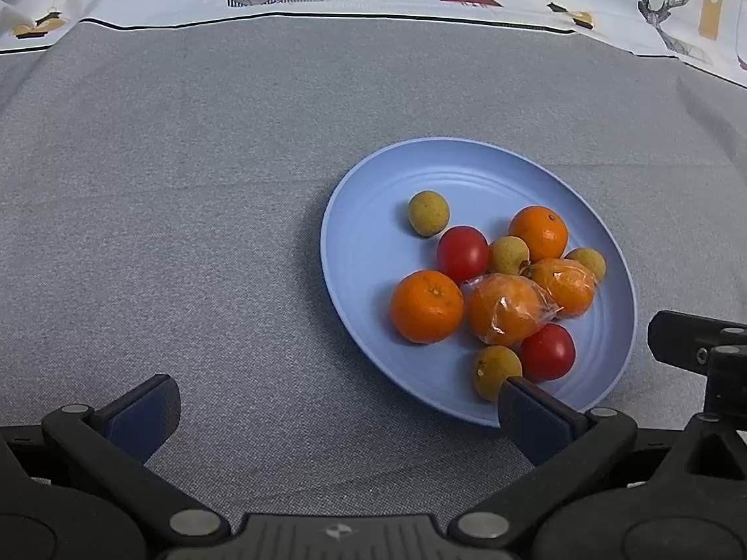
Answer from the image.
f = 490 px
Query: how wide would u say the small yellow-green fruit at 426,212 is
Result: I'd estimate 26 mm.
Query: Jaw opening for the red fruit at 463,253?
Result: Looks like 32 mm.
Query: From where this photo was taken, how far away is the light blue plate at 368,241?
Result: Close to 289 mm.
